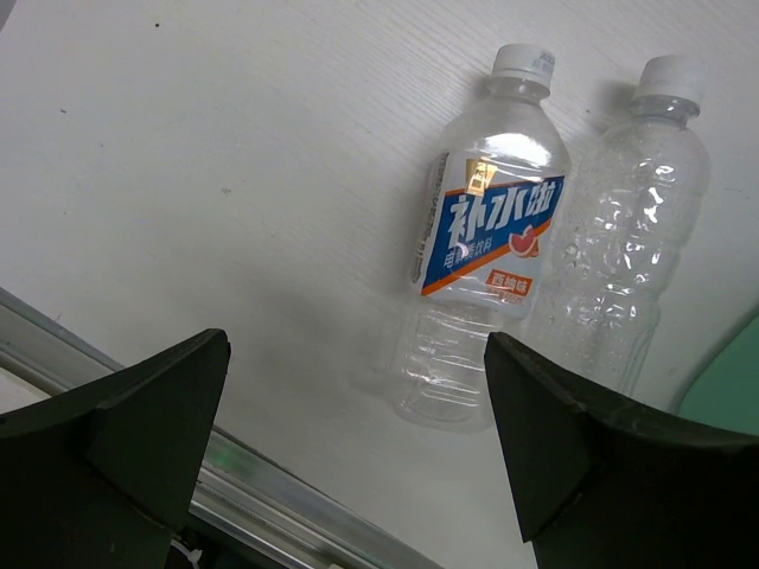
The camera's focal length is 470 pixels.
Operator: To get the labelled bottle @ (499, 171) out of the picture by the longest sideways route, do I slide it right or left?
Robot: Left
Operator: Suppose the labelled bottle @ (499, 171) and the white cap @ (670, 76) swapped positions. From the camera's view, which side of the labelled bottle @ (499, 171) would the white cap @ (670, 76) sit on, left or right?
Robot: Left
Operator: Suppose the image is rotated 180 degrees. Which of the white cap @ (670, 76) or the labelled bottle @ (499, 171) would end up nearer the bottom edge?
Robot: The white cap
